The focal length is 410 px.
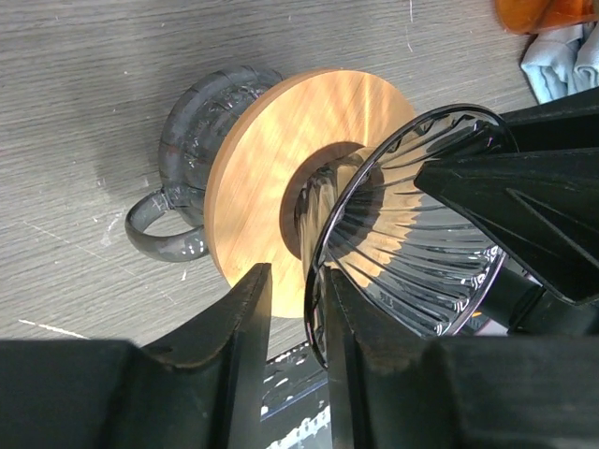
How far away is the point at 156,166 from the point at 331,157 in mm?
121

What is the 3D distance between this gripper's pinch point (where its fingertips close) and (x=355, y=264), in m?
0.058

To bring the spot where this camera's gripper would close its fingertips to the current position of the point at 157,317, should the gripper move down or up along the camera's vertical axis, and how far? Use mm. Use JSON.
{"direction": "down", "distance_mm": 47}

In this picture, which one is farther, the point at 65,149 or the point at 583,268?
the point at 65,149

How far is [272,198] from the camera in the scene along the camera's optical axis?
0.553 ft

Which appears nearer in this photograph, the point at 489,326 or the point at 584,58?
the point at 584,58

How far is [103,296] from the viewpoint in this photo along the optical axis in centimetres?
25.7

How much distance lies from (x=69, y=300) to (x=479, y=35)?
380mm

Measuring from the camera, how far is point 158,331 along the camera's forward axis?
0.945 feet

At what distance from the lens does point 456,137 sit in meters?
0.157

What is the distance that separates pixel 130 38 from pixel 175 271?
146mm

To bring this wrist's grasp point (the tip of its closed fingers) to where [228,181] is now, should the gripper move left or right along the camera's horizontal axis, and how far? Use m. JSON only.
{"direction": "left", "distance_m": 0.025}

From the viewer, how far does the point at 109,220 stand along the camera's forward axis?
0.792 ft

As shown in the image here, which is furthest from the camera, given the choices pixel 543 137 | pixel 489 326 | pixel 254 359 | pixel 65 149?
pixel 489 326

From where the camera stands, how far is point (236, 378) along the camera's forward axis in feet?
0.256

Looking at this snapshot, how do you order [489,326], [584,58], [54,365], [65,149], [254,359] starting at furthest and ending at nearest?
[489,326] > [584,58] > [65,149] > [254,359] > [54,365]

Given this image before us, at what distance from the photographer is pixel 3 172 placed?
20.4cm

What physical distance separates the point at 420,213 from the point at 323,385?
28.2cm

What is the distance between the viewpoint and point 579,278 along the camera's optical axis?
15.4 centimetres

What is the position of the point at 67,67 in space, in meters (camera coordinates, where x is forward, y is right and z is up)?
(0.203, -0.117, 0.079)

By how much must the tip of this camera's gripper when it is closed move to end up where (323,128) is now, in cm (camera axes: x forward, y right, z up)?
(1.9, 1.2, 5.9)

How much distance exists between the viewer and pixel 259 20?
0.803 ft

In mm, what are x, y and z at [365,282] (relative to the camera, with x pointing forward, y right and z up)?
(198, 32, -29)

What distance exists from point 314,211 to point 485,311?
15.48 inches

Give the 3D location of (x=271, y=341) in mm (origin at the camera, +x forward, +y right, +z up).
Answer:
(353, -24, -103)

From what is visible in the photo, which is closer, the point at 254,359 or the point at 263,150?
the point at 254,359

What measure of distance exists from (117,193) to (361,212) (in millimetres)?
145
